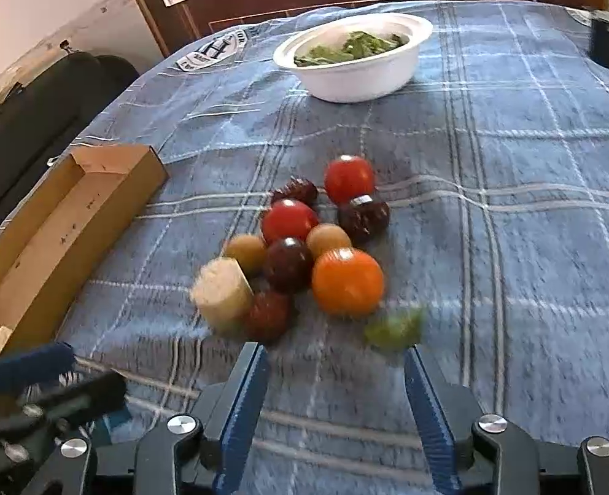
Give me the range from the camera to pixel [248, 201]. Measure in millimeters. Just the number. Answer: 277
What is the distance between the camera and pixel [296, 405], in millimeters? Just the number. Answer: 166
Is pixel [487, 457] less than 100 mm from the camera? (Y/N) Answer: Y
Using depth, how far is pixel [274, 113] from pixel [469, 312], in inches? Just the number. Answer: 10.7
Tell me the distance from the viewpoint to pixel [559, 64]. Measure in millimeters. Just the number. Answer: 288
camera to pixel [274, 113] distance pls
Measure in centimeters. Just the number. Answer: 35.4
